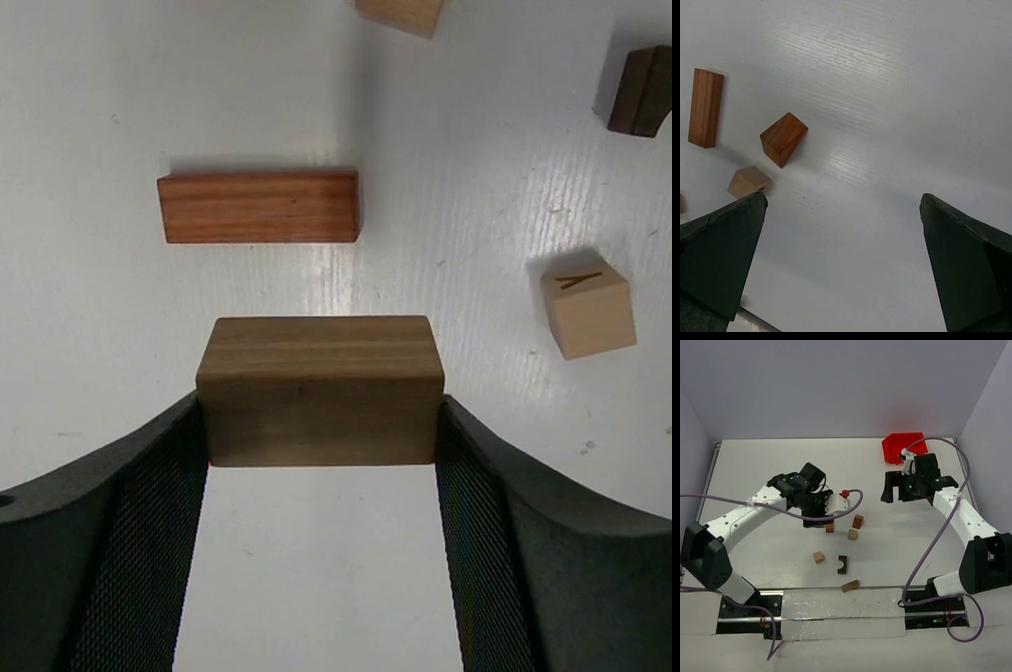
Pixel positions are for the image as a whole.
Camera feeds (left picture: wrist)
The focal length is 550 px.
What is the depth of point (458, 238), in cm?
25.1
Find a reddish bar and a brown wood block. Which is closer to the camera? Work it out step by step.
Reddish bar: at (259, 204), depth ≈ 24.2 cm
Brown wood block: at (318, 390), depth ≈ 13.0 cm
Compare the depths: 13.0 < 24.2
Closer: brown wood block
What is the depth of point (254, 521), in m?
0.339
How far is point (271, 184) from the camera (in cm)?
23.8
